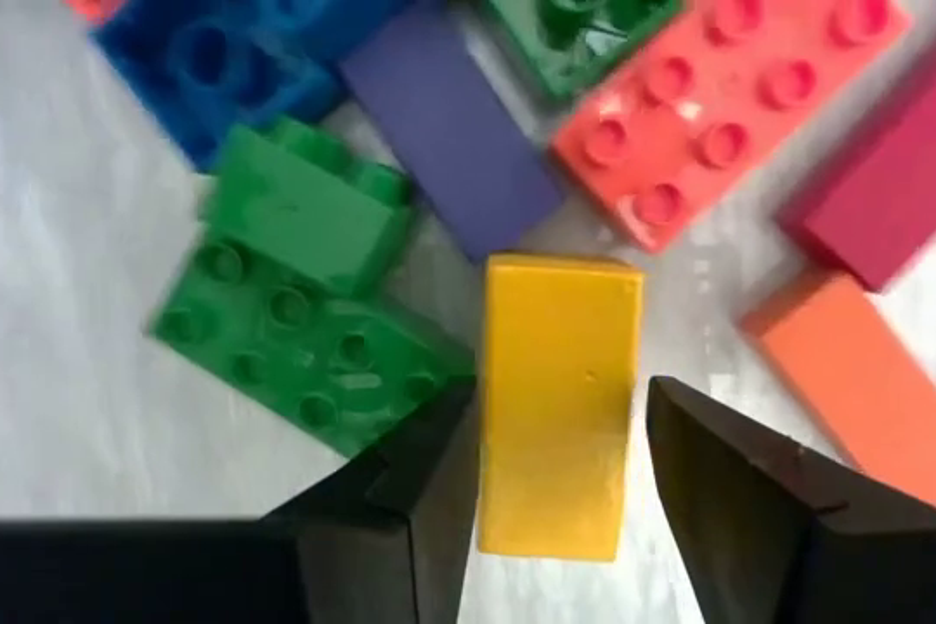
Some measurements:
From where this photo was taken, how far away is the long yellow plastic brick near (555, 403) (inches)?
Roughly 4.3 in

